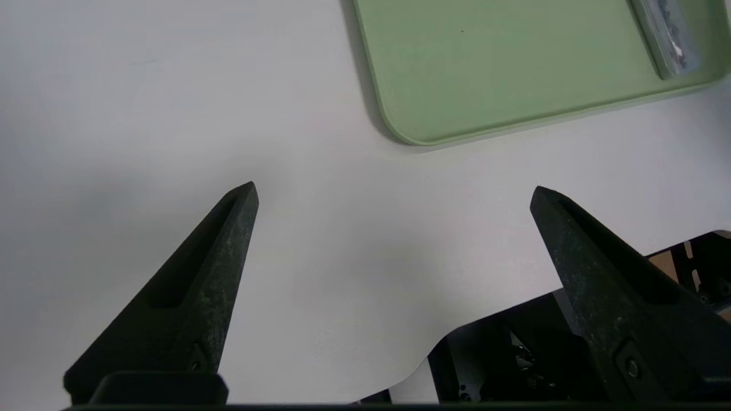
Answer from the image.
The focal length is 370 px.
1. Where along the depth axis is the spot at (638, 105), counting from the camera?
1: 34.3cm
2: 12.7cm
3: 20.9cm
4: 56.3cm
1: 34.3cm
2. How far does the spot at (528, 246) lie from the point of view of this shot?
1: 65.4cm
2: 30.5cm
2: 30.5cm
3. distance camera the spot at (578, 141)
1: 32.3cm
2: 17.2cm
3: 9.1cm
1: 32.3cm
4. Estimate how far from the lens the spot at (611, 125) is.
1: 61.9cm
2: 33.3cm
2: 33.3cm
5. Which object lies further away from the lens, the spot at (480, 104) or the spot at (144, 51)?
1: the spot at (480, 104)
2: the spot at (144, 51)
1: the spot at (480, 104)
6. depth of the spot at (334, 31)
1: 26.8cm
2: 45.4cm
1: 26.8cm
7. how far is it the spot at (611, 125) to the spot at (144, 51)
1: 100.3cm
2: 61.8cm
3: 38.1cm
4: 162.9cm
3: 38.1cm
